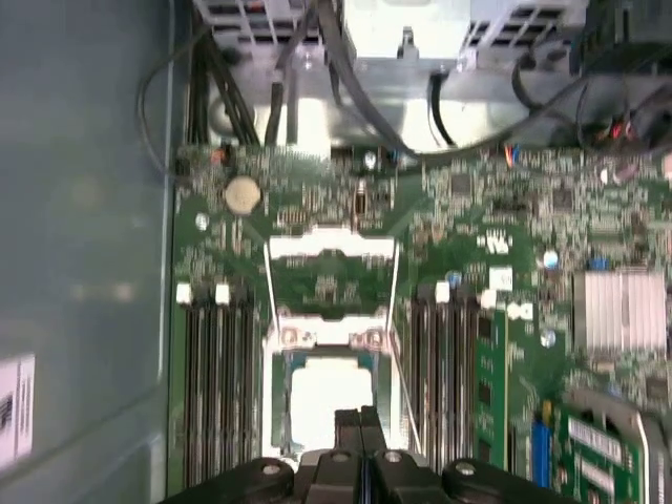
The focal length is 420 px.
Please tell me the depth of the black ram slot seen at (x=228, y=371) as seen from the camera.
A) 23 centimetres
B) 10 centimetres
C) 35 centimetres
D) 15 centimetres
A
